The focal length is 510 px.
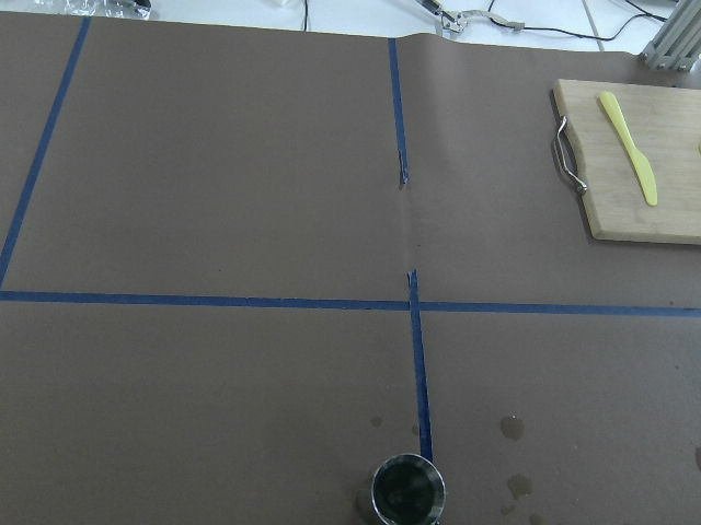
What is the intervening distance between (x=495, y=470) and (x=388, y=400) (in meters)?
0.110

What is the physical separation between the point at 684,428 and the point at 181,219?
536 millimetres

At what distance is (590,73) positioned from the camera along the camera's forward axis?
2.291 feet

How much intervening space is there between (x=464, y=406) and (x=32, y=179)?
0.497m

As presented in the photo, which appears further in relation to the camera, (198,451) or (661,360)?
(661,360)

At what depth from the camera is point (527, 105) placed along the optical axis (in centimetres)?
66.0

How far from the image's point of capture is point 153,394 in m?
0.448

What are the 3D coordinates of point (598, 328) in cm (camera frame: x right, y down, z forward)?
(25.4, 6.5, 52.2)

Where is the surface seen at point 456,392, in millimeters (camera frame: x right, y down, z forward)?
(98, 119, 476)

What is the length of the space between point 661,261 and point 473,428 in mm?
299

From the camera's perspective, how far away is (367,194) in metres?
0.570

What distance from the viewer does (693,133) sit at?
0.645 meters

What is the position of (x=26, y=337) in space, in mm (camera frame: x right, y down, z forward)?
(-293, 65, 459)

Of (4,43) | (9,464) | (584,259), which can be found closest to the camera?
(9,464)

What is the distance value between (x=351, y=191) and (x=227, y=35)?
28.7cm

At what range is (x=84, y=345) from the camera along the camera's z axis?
46.1 centimetres

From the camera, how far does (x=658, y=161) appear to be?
0.616 m

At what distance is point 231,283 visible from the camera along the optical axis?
50.3 centimetres

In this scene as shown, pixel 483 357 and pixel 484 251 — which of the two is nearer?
pixel 483 357

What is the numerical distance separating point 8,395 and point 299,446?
0.833 feet

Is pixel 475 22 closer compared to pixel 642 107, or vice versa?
pixel 642 107

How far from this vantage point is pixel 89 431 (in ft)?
1.406

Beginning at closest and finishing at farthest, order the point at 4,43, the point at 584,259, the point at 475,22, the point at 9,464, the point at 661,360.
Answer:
the point at 9,464
the point at 661,360
the point at 584,259
the point at 4,43
the point at 475,22
